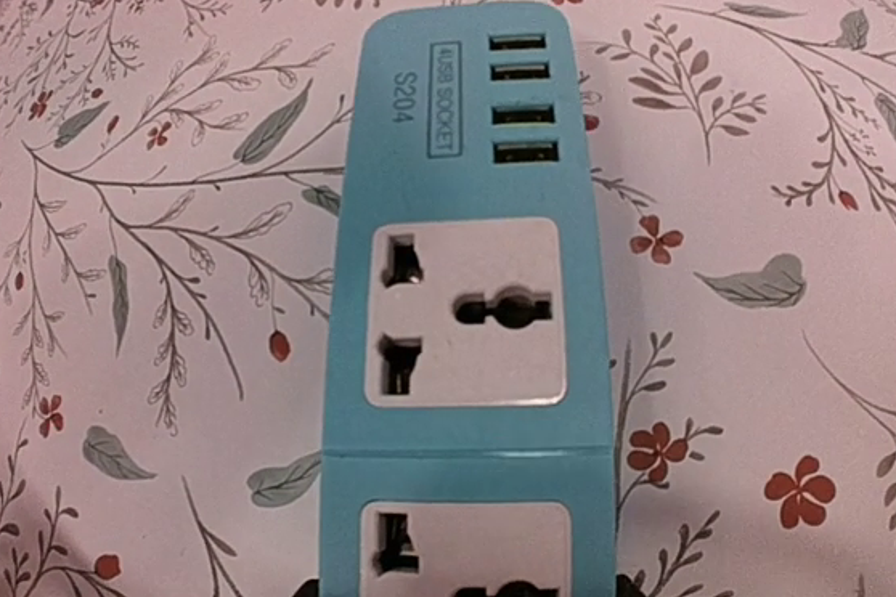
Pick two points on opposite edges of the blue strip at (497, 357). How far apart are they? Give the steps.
True size ≈ 4.6 cm
Opposite edges: (329, 357), (607, 357)
Size in the image = 607 - 329 = 278 px
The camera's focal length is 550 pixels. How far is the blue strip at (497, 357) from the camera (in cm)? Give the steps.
Depth = focal length * true size / size in the image = 550 * 4.6 / 278 = 9.1 cm
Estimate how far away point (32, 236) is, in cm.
16.9
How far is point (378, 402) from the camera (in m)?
0.088
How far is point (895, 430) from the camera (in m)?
0.100
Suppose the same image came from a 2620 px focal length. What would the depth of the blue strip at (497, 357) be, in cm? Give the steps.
Depth = focal length * true size / size in the image = 2620 * 4.6 / 278 = 43.4 cm
